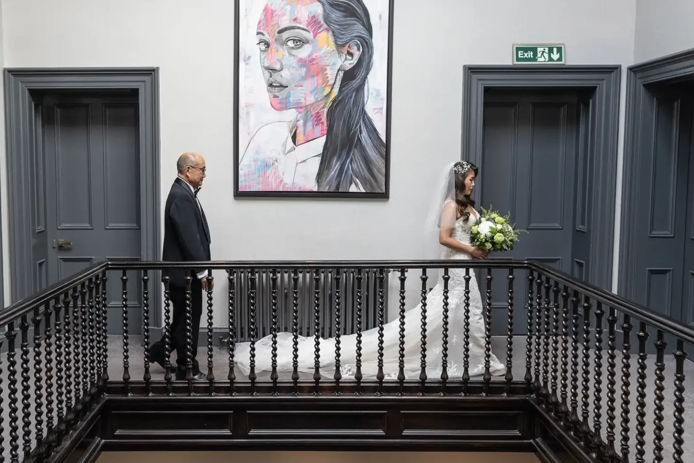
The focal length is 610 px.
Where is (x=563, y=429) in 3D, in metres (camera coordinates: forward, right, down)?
(4.03, 1.38, 1.27)

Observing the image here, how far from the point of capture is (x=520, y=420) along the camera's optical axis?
461 centimetres

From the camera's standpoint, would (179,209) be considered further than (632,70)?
No

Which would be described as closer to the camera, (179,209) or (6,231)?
(179,209)

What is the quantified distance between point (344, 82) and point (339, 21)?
56 centimetres

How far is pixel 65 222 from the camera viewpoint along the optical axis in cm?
611

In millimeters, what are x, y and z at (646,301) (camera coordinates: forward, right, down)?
(6004, 2862, 662)

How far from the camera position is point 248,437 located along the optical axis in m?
4.50

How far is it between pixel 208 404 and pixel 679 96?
4.99 metres

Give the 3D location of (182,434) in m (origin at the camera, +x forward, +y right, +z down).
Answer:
(4.47, -1.21, 1.49)

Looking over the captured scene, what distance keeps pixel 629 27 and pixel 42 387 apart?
5791 millimetres

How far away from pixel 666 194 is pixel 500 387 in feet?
8.87

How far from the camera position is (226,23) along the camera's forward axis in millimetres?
5602

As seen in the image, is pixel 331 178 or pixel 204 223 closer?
pixel 204 223

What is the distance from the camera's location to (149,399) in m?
4.39

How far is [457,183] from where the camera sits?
4999 mm

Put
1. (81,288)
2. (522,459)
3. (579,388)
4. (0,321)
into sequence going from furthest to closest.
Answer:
(522,459)
(579,388)
(81,288)
(0,321)

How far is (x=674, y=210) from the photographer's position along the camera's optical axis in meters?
5.89

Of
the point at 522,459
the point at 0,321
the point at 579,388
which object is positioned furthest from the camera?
the point at 522,459

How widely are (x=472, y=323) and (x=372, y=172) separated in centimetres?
175

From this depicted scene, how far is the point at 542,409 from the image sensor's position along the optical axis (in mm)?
4387

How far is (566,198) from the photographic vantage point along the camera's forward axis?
632 cm

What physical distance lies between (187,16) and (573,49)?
3671 millimetres
